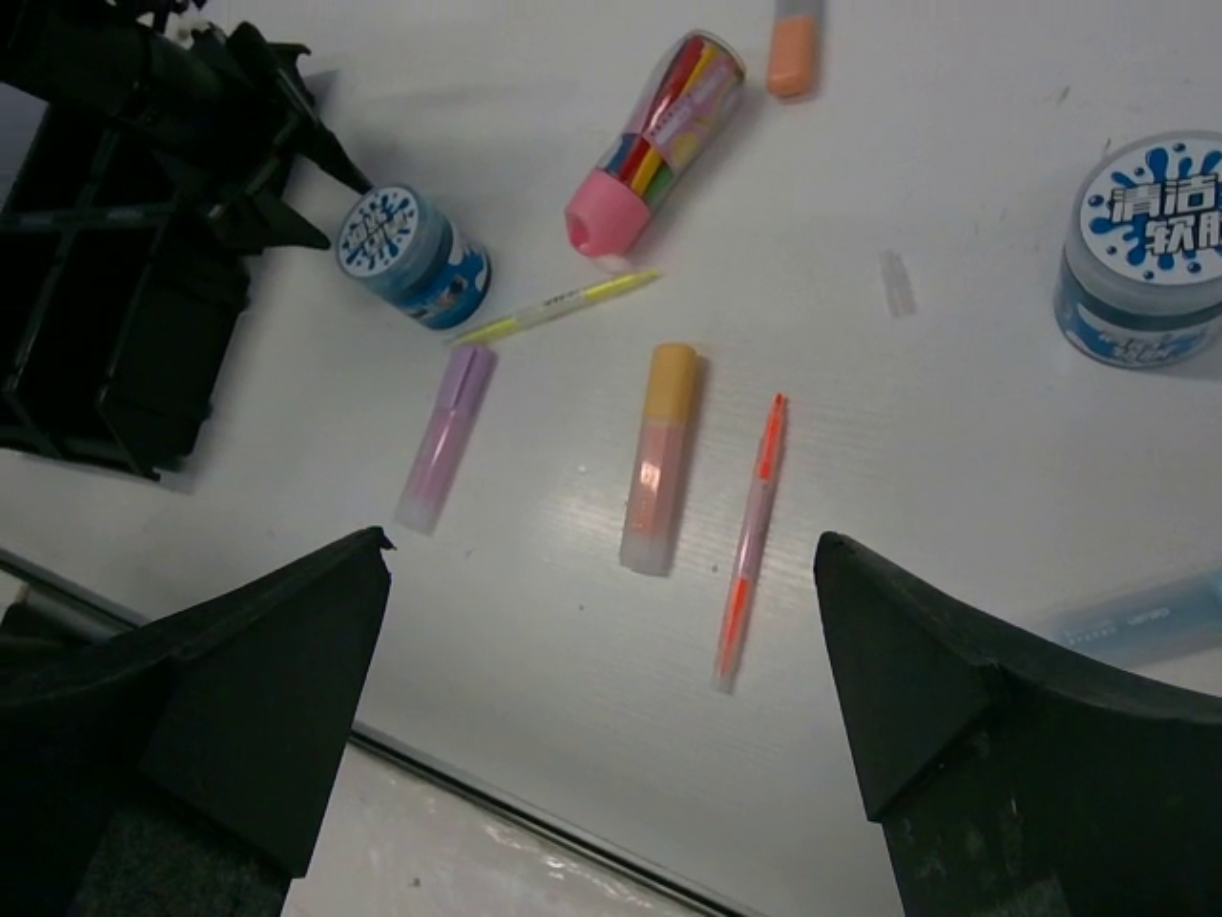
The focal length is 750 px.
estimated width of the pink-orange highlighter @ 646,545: 2.5cm
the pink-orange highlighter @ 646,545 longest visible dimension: 11.9cm
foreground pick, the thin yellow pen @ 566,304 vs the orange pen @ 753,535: the orange pen
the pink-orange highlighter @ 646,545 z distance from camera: 37.2cm
